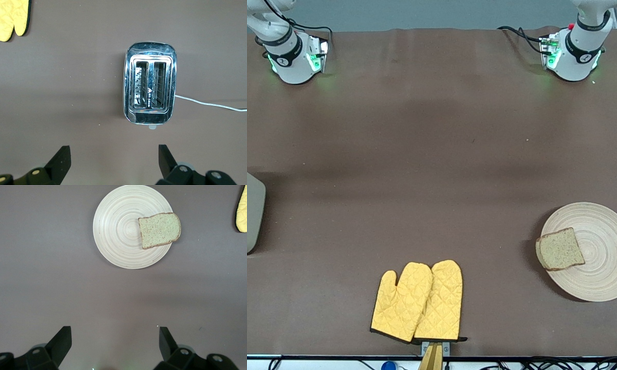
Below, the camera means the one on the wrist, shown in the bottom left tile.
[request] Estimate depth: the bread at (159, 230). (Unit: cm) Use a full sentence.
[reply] The distance from the camera to the bread at (159, 230) is 53.9 cm.
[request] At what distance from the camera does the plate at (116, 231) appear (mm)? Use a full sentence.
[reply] In this image, the depth of the plate at (116, 231) is roughly 579 mm.
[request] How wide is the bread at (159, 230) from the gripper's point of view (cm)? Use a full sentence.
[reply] The real-world width of the bread at (159, 230) is close to 14.2 cm.
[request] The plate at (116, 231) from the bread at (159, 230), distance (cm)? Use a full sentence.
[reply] Measured in 3D, the distance from the plate at (116, 231) to the bread at (159, 230) is 16.2 cm.
